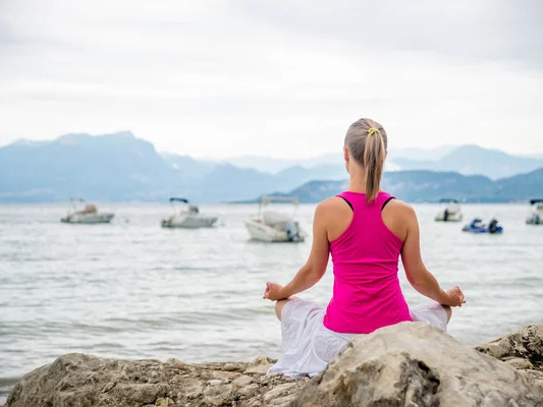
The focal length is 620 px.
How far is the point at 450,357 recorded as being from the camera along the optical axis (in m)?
3.00

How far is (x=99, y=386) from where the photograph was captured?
14.9ft

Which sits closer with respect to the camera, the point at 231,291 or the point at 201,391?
the point at 201,391

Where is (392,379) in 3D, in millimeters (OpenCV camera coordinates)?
(545, 790, 2770)

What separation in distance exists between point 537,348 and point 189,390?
3.26m

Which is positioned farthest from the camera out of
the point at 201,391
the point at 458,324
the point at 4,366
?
the point at 458,324

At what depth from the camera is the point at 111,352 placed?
9.79 m

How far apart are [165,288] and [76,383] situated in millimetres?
14581

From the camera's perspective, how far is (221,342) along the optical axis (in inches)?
398

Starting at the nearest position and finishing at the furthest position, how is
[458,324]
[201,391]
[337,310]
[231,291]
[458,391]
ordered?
[458,391] → [337,310] → [201,391] → [458,324] → [231,291]

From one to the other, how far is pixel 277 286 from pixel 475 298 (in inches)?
492

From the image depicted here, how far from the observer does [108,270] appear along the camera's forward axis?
25.9 meters

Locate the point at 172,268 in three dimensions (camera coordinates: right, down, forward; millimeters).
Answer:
(-4219, 2765, 26437)

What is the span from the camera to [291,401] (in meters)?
3.31

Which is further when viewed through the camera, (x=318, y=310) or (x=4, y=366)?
(x=4, y=366)

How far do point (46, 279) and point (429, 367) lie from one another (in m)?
21.4

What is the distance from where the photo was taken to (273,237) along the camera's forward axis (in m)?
43.5

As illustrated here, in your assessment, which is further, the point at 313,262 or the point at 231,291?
the point at 231,291

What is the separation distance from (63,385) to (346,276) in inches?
91.3

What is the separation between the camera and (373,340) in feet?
9.98

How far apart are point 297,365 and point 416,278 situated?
0.96m

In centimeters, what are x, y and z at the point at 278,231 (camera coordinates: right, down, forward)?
(51, 198, 4368)

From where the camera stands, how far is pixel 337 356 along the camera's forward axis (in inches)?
121
